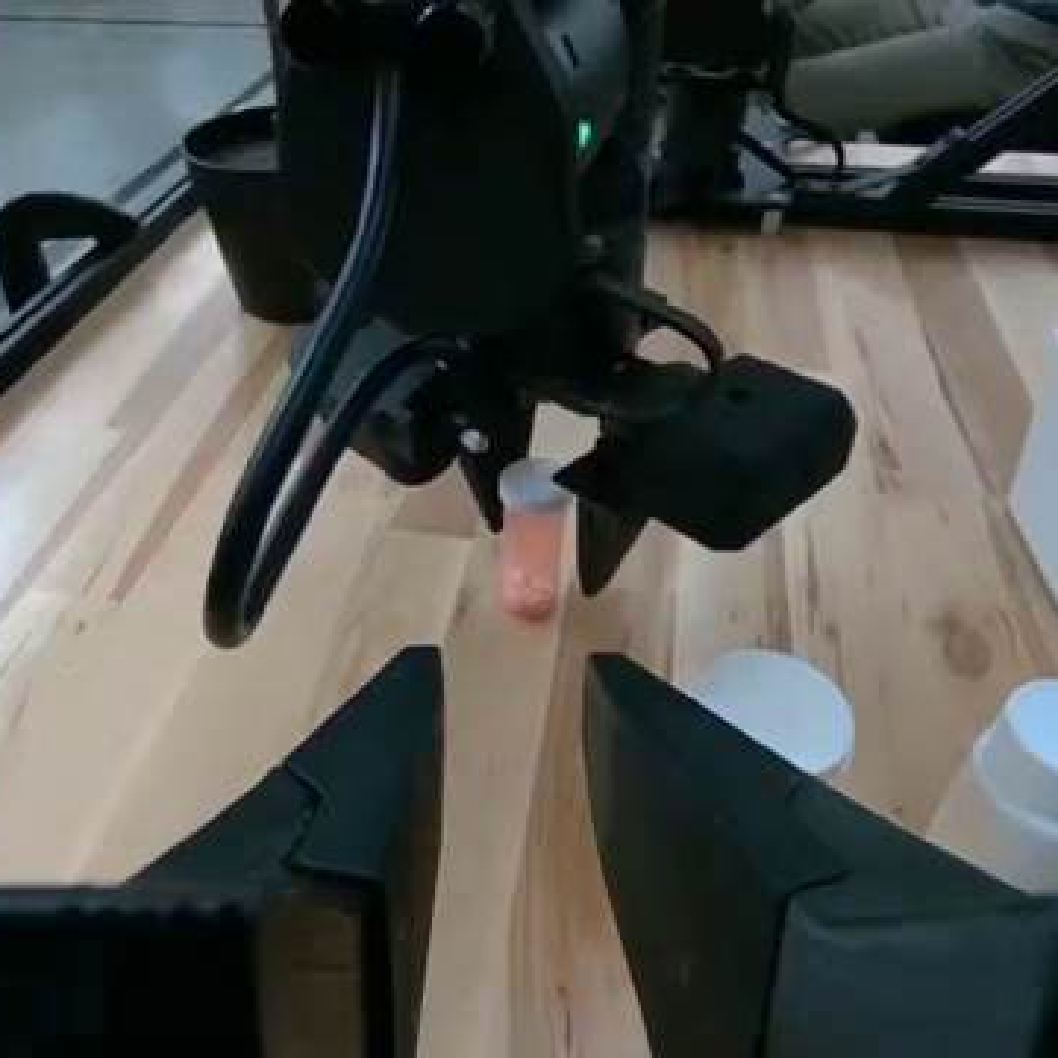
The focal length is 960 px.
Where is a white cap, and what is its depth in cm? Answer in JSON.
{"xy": [768, 692], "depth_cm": 26.4}
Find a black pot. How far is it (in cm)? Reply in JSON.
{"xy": [233, 142], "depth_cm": 56.9}
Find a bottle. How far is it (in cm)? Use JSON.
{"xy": [1056, 777], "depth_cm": 23.8}
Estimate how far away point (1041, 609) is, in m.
0.38
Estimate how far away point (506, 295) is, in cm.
19.3
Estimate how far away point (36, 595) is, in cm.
39.6
